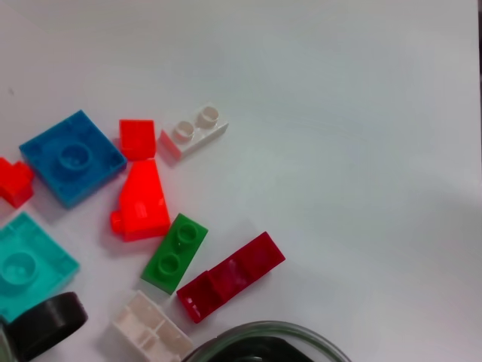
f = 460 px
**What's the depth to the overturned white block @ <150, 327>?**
approximately 181 mm

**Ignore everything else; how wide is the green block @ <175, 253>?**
approximately 15 mm

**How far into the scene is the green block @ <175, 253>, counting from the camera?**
approximately 195 mm

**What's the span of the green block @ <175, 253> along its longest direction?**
approximately 31 mm

